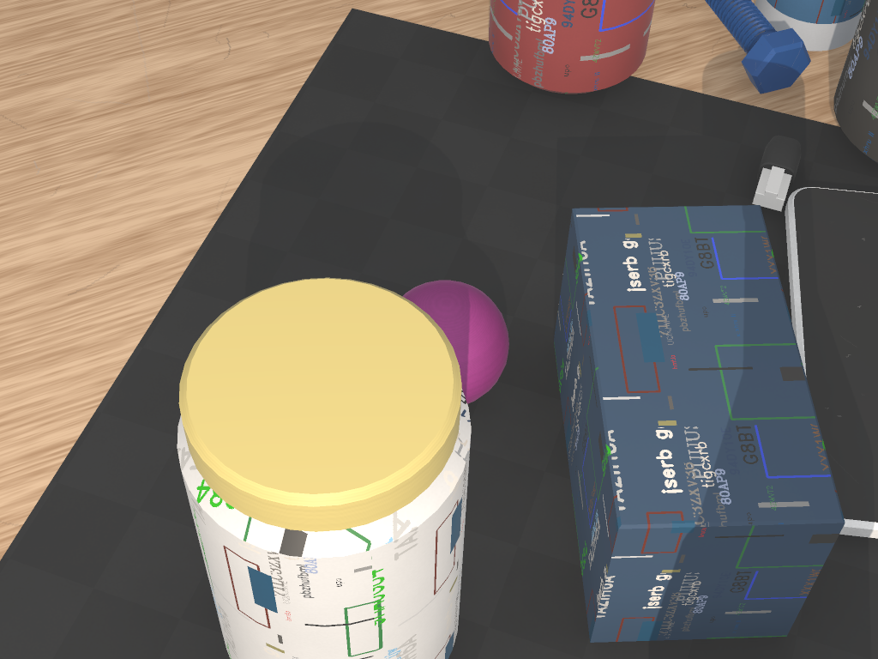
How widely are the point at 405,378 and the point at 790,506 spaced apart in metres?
0.118

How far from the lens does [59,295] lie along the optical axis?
487 millimetres

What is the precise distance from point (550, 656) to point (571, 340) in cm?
10.1

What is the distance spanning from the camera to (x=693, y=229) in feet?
1.364

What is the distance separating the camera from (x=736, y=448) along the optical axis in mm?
364

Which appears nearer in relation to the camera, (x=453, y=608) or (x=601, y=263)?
(x=453, y=608)

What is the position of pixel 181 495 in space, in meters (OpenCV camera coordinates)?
(-0.085, 0.055, 0.434)

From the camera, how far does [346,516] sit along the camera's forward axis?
294mm

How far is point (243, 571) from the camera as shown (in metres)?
0.317

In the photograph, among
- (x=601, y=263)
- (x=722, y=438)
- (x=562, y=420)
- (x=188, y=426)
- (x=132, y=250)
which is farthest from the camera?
(x=132, y=250)

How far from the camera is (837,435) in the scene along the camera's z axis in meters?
0.444

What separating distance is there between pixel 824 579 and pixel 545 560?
0.089 m

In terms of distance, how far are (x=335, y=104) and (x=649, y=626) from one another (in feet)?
0.874

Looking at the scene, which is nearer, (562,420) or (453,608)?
(453,608)

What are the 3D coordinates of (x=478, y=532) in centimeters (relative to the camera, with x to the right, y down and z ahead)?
(1.3, 6.6, 42.7)

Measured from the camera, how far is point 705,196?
1.720 ft

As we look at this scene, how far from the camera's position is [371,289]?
32.5 centimetres
